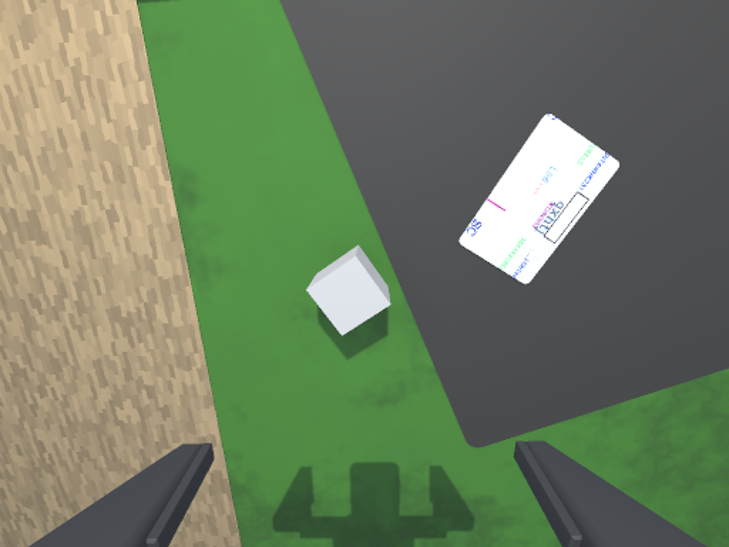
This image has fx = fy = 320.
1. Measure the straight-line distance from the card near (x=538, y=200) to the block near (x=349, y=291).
0.125 meters
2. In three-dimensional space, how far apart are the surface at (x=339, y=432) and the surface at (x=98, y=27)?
1.177 meters
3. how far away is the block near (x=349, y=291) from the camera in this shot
0.175 meters
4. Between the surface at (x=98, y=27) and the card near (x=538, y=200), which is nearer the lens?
The card near (x=538, y=200)
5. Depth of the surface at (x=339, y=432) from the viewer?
0.240 meters
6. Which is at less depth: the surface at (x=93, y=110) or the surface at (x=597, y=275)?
The surface at (x=597, y=275)
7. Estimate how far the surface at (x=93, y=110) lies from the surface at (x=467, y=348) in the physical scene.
1.173 meters
